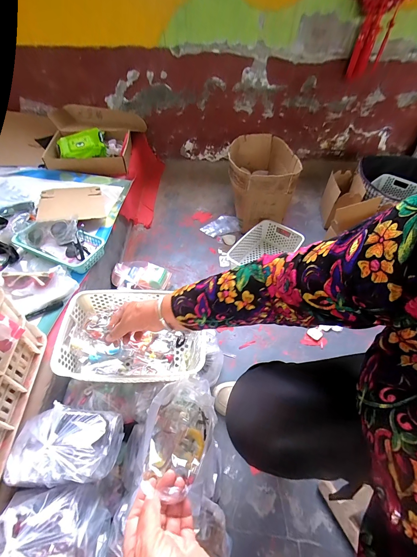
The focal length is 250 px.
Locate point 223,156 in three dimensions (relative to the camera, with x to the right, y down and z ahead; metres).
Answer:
(0.096, -0.789, 1.650)

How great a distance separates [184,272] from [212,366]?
0.470 m

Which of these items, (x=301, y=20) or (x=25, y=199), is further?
(x=301, y=20)

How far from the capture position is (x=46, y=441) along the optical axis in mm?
422

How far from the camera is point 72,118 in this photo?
149.6 centimetres

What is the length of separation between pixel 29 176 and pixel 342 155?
1.739 metres

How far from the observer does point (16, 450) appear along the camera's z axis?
17.30 inches

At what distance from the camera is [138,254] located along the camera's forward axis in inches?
43.77

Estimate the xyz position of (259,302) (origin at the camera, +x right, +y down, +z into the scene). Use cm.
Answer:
(7.2, 3.3, 35.7)

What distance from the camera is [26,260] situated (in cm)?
77.1

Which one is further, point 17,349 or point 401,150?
point 401,150

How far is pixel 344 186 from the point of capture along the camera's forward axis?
123.6 centimetres

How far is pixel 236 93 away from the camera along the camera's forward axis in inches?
57.09

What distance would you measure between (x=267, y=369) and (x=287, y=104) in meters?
1.611

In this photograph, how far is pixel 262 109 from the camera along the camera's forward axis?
55.91 inches

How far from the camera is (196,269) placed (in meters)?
1.048

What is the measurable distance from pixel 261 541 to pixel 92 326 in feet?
1.895

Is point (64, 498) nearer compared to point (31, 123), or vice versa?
point (64, 498)

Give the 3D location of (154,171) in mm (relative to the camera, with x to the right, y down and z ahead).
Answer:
(-319, -634, 1513)

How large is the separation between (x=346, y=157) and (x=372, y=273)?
1.792 meters

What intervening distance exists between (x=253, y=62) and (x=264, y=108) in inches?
8.80

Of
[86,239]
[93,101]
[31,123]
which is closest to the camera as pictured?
[86,239]

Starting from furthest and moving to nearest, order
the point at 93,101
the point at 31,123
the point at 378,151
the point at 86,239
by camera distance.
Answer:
1. the point at 378,151
2. the point at 93,101
3. the point at 31,123
4. the point at 86,239
